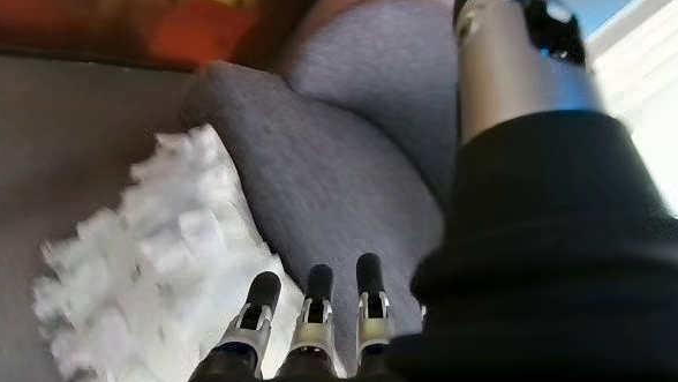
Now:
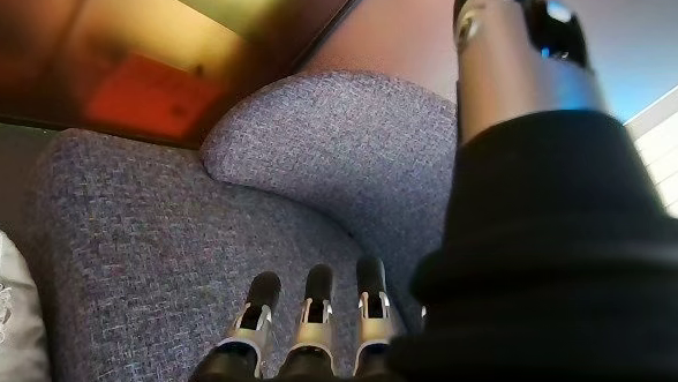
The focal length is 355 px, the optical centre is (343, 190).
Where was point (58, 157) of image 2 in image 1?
[210, 80]
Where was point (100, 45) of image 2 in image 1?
out of view
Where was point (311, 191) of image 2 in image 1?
[359, 100]
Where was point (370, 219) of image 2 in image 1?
[404, 121]
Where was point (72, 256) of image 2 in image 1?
[246, 142]
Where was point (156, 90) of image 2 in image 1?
[204, 24]
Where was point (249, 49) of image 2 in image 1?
out of view
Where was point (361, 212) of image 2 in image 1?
[396, 116]
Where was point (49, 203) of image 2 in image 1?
[216, 111]
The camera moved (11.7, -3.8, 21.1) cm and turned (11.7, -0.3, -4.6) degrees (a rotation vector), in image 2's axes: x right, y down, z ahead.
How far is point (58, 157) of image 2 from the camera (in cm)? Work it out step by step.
In image 1: (210, 80)
Lens distortion: small
With the camera's turn undone = (210, 80) rotated by (-11.7, 0.3, 4.6) degrees = (224, 146)
Disparity in x = 224 - 58 = 166 px
Pixels from centre = 224 - 343 = -119 px
Depth = (focal length * move right - pixels from centre * move ahead) / disparity = (355 * 11.7 - (-119) * 21.1) / 166 = (4153.5 - (-2510.9)) / 166 = 6664.4 / 166 = 40.1 cm
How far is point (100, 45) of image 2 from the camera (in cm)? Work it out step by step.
In image 1: out of view, so can't triangulate
Depth by eye ~ 77.5 cm
